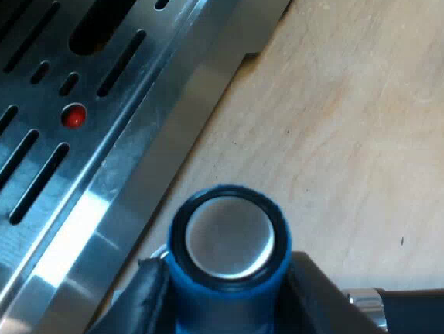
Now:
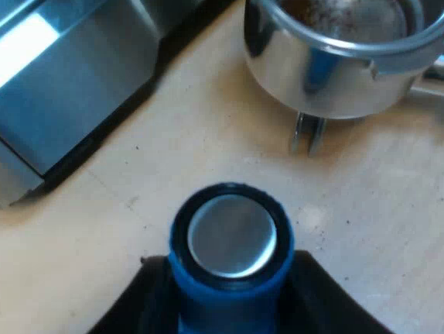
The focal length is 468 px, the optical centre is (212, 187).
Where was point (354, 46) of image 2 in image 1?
out of view
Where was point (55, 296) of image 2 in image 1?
out of view
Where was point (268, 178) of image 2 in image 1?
out of view
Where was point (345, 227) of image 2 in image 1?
out of view
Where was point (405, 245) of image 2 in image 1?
out of view
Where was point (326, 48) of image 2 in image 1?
out of view
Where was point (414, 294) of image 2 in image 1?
out of view
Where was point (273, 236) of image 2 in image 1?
moved
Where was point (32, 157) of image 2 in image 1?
out of view
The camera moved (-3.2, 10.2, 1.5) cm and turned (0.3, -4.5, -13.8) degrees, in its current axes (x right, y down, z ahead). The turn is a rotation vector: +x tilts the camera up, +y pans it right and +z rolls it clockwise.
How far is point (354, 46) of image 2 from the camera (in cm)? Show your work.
Same point in image 1: out of view, so can't triangulate
Depth ≈ 11.7 cm
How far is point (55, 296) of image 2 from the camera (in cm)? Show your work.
Same point in image 1: out of view, so can't triangulate
Depth ≈ 16.5 cm
